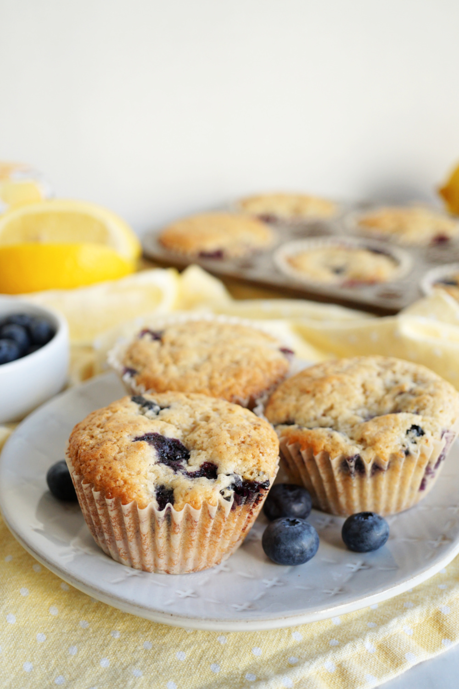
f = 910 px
What's the distance to the blueberry muffin at (x=171, y=479) from the camera position? A rough figure will do.
Around 0.30 meters.
So how far away from us is the blueberry on plate at (x=290, y=541) in this picture? A rough figure will do.
Around 0.30 meters.
Does the gap between the lens and the spot at pixel (x=338, y=419) exceed 0.15 meters?
Yes.
For this image, determine the depth of the spot at pixel (x=429, y=423). A rough figure will do.
Around 0.33 meters.
Can you tell how far the spot at pixel (x=39, y=360) is from the camera? A rough figure will do.
Around 0.38 meters.
For the log: distance between the spot at pixel (x=457, y=536) and the blueberry muffin at (x=171, y=479)? A rough figure will do.
Around 0.10 meters.
Is distance camera to the spot at pixel (x=457, y=536) smaller than 0.24 meters?
No.
How distant is the blueberry on plate at (x=290, y=541) from the spot at pixel (x=429, y=423)? A rough figure will do.
Around 0.07 meters.
